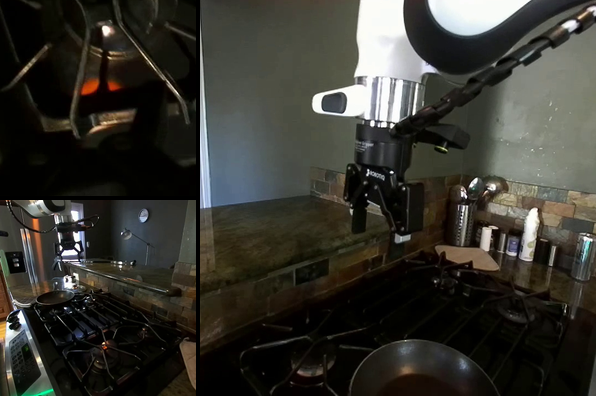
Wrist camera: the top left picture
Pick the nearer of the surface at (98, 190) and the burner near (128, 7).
The surface at (98, 190)
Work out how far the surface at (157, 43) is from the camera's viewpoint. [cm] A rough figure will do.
43cm
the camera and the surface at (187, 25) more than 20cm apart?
Yes
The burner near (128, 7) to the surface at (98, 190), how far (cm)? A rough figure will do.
31cm
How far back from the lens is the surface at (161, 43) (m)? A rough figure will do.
0.43m
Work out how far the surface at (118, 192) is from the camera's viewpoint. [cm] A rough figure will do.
12cm
